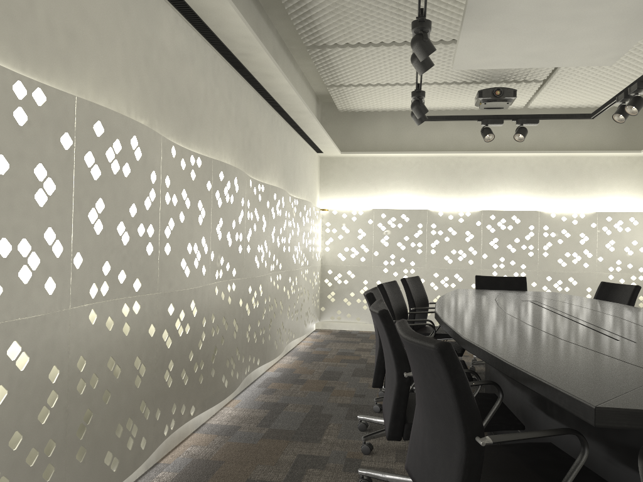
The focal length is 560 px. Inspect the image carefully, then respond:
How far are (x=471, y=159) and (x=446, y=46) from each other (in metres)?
2.30

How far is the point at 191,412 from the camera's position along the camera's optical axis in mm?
2825

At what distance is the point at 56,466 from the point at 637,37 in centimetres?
339

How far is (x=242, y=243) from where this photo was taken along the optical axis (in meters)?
3.42

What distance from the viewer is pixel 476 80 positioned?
196 inches

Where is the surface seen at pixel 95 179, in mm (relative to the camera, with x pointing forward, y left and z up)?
(1926, 783, 214)

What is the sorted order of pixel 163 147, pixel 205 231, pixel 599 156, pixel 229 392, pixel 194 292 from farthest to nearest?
pixel 599 156 → pixel 229 392 → pixel 205 231 → pixel 194 292 → pixel 163 147

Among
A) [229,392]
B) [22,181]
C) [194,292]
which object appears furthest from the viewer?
[229,392]

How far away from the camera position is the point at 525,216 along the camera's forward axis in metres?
6.04

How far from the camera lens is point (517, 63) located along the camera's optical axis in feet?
11.5

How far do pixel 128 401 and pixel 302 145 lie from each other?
12.6 feet

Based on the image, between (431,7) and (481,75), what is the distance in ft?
4.94

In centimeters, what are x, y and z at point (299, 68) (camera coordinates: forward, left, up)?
(531, 21, 164)

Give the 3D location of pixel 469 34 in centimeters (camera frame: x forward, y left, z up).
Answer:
(307, -82, 114)

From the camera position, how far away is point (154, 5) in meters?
2.33

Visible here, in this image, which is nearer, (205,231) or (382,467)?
(382,467)

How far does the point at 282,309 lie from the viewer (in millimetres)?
4549

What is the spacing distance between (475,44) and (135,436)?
8.86 feet

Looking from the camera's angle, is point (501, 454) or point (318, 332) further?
point (318, 332)

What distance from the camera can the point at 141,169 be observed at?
211cm

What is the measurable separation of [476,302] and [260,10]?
2.49 metres

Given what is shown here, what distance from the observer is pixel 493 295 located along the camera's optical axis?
386 cm

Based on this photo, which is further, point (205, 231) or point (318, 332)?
point (318, 332)
